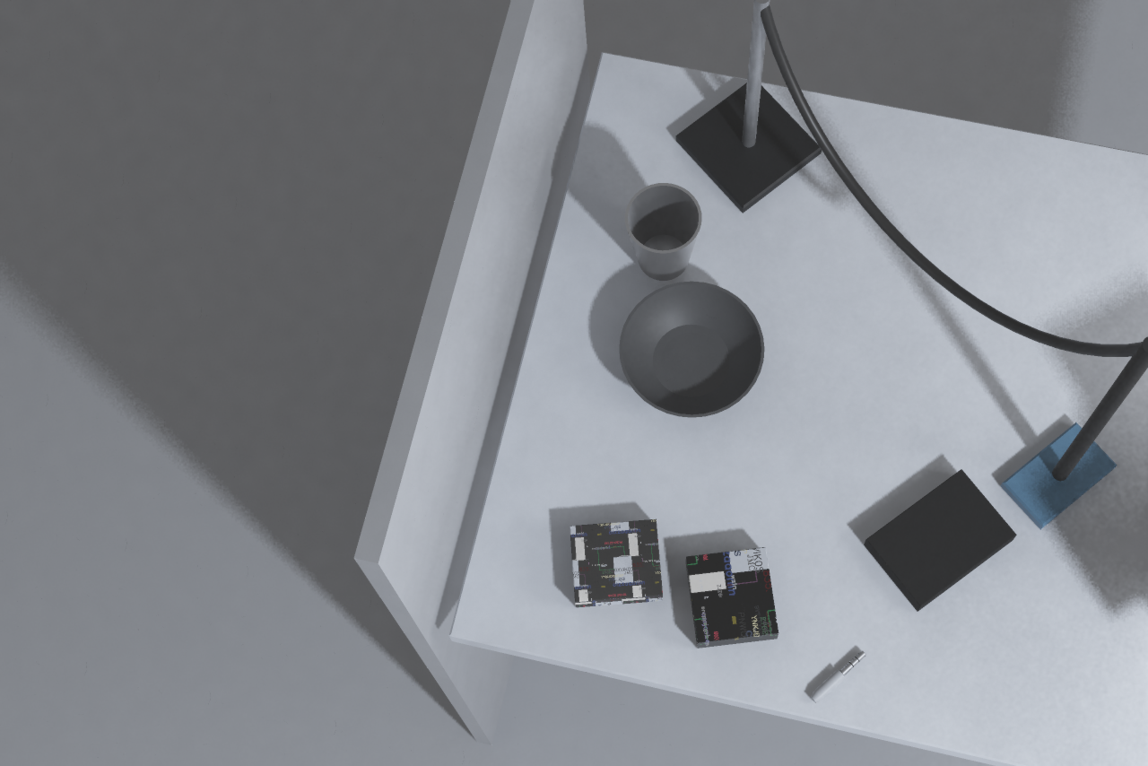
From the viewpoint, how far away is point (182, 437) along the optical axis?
8.435 ft

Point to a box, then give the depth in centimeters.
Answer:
(939, 540), 174.0 centimeters

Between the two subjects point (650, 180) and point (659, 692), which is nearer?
point (650, 180)

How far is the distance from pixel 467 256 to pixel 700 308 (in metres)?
0.352

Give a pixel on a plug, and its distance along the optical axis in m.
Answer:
[835,679], 1.713 m

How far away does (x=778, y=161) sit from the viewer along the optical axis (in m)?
1.885

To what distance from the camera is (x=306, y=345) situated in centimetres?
260.7

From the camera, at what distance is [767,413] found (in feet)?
5.949

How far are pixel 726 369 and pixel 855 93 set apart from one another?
3.268 feet

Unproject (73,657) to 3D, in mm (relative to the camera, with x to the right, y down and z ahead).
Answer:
(-671, 367, 2476)

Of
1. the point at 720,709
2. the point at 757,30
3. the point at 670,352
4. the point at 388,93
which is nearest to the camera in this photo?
the point at 757,30

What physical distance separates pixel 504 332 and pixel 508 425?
0.092m

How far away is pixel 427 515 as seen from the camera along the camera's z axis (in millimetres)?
1623

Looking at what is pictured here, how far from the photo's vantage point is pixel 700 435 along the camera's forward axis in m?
1.809

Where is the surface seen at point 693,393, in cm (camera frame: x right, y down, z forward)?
(11.8, 1.0, 181.9)

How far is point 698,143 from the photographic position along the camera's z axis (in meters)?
1.895

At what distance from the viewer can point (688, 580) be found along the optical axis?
5.759ft

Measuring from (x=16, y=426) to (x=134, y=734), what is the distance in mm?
474
